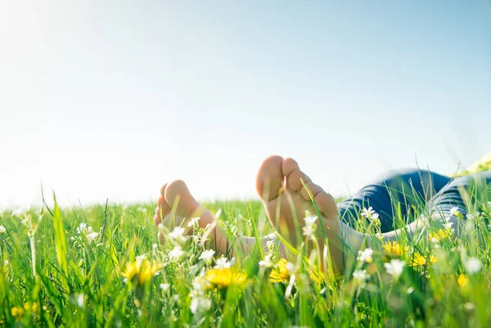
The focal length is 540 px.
1. Estimate the actual length of the yellow flower at column 225, row 277.
About 0.040 meters
2. What's the depth to the yellow flower at column 225, row 277?
About 0.517 meters
